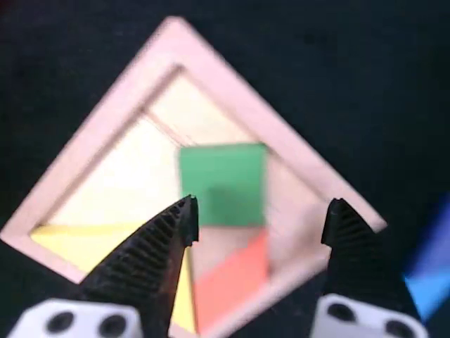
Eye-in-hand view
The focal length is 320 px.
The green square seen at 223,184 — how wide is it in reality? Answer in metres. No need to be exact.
0.04
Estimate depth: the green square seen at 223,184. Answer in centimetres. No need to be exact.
14
